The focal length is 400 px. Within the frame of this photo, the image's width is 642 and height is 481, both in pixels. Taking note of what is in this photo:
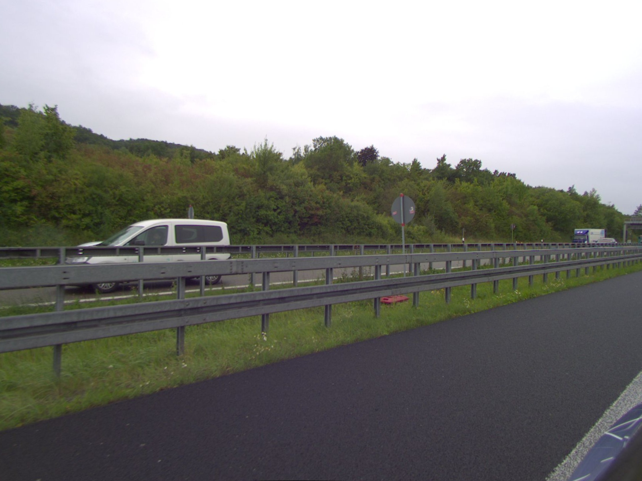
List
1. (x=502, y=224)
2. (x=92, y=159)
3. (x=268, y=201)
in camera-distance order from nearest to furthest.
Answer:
(x=92, y=159) → (x=268, y=201) → (x=502, y=224)

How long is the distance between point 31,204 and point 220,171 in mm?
10210

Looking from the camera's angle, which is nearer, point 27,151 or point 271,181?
point 27,151

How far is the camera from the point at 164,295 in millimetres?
8563

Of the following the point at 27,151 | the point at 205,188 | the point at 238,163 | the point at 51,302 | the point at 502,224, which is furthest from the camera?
the point at 502,224

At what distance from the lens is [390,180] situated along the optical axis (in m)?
74.3

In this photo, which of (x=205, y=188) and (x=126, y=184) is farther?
(x=205, y=188)

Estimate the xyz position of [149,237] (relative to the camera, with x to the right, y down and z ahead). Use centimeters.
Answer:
(-429, -8, 975)

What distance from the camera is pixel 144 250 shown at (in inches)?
307

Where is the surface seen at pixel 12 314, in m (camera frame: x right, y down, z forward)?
(-4.81, 1.12, 5.95)

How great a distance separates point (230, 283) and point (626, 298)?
33.3 feet

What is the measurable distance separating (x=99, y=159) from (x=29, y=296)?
21.1 meters

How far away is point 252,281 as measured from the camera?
9359 millimetres

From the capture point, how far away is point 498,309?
28.5 feet

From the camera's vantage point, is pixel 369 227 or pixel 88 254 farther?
pixel 369 227

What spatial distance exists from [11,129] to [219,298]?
61.8 ft

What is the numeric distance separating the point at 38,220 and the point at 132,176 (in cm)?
617

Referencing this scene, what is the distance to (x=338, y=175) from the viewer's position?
68.7 m

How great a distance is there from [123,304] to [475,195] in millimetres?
80070

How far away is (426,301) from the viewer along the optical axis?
389 inches

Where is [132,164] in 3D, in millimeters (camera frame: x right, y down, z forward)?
(-11728, -4524, 24077)

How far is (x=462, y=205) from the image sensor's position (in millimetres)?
76299

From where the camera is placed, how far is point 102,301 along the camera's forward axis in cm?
761
